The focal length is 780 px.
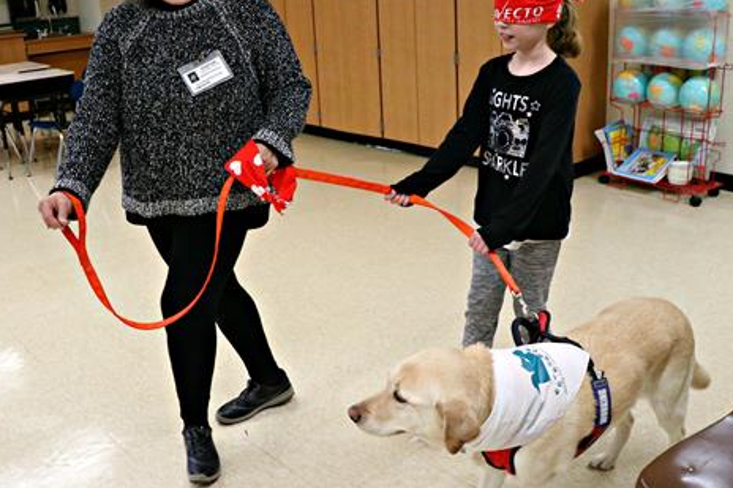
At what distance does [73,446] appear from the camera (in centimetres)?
257

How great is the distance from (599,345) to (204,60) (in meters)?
1.21

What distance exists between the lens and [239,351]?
2.57 m

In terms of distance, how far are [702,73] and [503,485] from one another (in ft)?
11.2

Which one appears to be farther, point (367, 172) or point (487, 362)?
point (367, 172)

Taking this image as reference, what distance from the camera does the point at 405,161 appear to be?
20.1 feet

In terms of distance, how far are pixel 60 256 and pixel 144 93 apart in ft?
8.78

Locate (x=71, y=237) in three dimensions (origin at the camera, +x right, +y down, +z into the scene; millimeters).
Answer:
(-762, -17, 2041)

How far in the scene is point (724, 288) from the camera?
11.4 feet

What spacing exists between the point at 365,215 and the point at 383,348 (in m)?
1.80

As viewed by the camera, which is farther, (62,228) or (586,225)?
(586,225)

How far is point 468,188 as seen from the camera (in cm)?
531

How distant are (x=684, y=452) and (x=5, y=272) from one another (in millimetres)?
3648

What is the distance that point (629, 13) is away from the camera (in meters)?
4.88

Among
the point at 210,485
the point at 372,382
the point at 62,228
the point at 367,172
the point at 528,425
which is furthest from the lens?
the point at 367,172

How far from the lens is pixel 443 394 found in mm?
1562

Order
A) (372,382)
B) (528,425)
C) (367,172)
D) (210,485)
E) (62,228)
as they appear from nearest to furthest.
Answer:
(528,425) < (62,228) < (210,485) < (372,382) < (367,172)

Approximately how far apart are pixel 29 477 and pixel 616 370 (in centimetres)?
177

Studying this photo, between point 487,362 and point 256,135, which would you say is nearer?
point 487,362

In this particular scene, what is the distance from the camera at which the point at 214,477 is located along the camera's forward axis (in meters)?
2.32

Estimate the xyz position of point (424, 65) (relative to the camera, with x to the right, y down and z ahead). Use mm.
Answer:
(439, -1359, 5915)

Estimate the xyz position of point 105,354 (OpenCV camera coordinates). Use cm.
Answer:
(-105, 44, 318)

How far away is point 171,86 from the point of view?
1.99 metres
